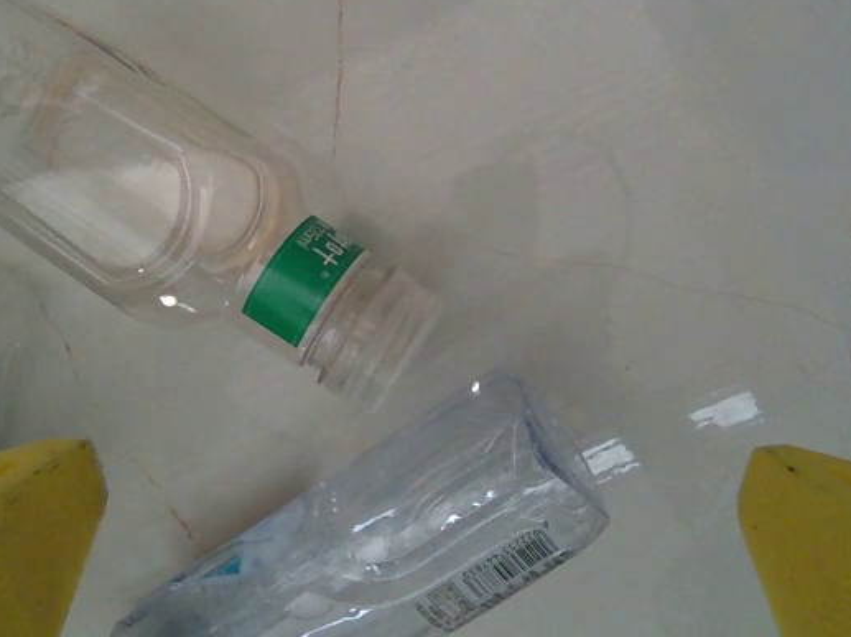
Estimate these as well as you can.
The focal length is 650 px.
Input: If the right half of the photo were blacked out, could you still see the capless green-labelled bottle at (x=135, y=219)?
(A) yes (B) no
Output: A
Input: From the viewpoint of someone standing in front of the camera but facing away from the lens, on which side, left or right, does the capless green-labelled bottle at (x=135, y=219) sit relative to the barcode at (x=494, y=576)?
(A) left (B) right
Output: A
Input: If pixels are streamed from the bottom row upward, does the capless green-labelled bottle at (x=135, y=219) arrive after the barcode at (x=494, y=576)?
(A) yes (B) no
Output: A
